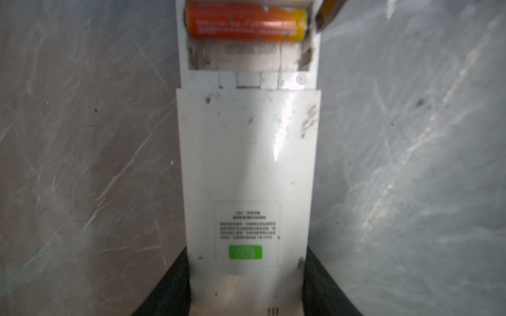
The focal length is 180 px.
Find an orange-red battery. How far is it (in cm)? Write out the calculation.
Position in the image: (213, 20)
Endpoints: (185, 19), (308, 24)
Apparent span = sqrt((308 - 185)**2 + (24 - 19)**2) = 123 px
Actual span ~ 4.5 cm
Distance from the camera = focal length * actual span / apparent span = 180 * 4.5 / 123 = 6.6 cm
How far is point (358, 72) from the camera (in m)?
0.07
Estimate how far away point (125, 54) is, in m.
0.11
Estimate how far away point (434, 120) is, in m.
0.07
